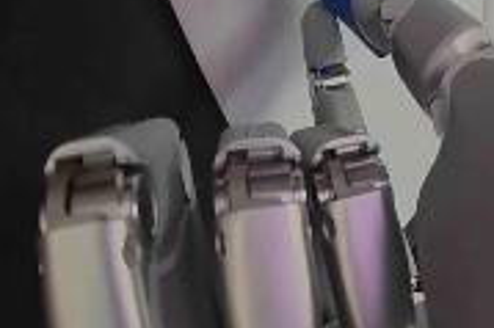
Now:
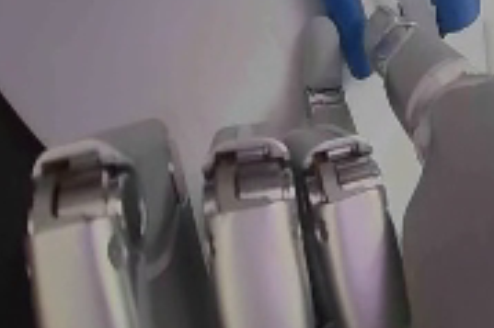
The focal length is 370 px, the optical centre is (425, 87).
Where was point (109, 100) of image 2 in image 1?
out of view
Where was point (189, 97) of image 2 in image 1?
out of view
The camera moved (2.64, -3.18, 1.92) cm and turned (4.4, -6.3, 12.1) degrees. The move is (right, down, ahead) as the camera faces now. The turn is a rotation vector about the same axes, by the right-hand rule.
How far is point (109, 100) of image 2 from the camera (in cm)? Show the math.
In image 1: out of view, so can't triangulate
Depth ≈ 8.6 cm
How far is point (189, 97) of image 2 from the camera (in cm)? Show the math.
In image 1: out of view, so can't triangulate
Depth ≈ 10.9 cm
